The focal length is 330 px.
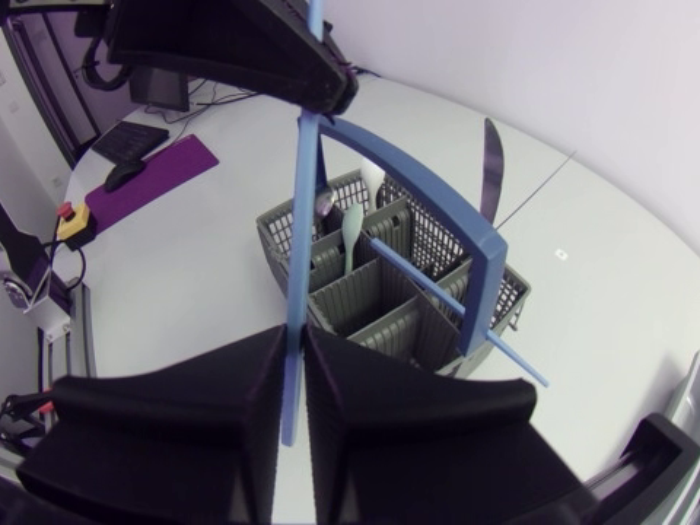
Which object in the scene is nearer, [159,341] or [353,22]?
[159,341]

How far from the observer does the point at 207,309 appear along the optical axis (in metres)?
0.395

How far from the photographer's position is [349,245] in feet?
0.980

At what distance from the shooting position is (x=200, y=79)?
1.211 meters

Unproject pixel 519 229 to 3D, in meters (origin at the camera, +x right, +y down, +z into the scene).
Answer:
(0.246, -0.043, 0.431)

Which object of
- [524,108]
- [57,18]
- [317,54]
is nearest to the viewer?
[317,54]

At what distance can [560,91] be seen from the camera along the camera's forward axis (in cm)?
48.2

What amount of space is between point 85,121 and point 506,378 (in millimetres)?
4771

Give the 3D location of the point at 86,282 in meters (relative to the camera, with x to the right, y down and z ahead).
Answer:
(-0.461, 0.042, 0.451)

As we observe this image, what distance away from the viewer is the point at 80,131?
117.08 inches

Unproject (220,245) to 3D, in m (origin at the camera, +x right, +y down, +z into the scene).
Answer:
(-0.194, -0.025, 0.473)

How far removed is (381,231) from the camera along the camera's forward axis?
33.1 cm

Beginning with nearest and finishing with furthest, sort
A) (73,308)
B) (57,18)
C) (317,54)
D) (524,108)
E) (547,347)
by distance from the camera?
(317,54) → (547,347) → (73,308) → (524,108) → (57,18)

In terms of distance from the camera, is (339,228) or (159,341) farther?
(159,341)

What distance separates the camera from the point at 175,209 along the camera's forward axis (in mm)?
554

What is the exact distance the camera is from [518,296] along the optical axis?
0.233 metres

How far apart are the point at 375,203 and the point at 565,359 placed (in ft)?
0.922

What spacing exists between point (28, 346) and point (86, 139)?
3411 millimetres

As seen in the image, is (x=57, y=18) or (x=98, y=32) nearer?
(x=98, y=32)

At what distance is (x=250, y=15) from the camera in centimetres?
6.1

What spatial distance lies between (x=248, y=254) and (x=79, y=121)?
442.7 centimetres

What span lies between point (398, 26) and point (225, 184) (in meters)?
0.612

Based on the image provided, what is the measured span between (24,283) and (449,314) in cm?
50.3
